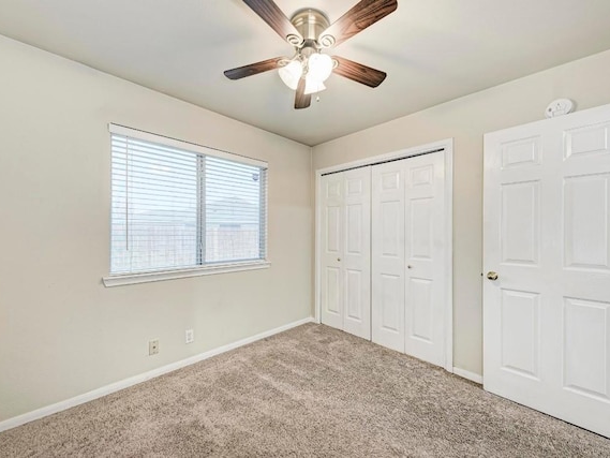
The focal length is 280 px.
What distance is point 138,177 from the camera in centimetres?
225

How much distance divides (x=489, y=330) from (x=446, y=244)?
2.48ft

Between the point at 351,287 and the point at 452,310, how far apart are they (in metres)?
1.14

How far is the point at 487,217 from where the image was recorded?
2.23 m

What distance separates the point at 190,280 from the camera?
2.55 meters

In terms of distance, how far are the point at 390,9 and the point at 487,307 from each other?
216 centimetres

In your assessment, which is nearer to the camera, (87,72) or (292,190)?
(87,72)

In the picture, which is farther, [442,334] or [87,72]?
[442,334]

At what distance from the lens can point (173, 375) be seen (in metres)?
2.32

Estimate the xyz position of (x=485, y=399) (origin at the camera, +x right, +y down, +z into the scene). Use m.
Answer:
(1.33, 1.26, 2.09)

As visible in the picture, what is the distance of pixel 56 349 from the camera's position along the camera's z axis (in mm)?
1835

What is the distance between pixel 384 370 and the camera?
2.49 meters

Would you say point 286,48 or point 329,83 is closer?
point 286,48

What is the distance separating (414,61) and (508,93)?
2.90ft

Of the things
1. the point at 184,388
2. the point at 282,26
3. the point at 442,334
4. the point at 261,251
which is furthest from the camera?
the point at 261,251

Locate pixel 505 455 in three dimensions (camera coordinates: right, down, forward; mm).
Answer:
(1112, 1260, 1576)

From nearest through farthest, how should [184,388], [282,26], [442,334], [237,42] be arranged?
[282,26]
[237,42]
[184,388]
[442,334]

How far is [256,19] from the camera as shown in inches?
61.0

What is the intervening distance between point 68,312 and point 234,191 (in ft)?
5.57

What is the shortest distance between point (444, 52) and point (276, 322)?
9.78 ft

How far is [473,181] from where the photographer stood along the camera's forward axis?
7.84ft

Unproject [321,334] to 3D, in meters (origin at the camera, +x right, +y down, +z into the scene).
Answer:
(0.18, 1.25, 3.30)

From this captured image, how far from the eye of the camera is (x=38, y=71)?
1781 mm
